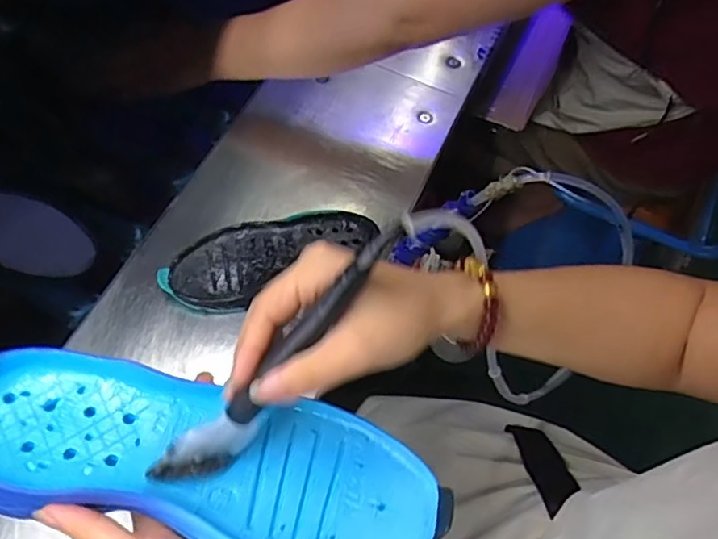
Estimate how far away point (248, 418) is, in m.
0.277
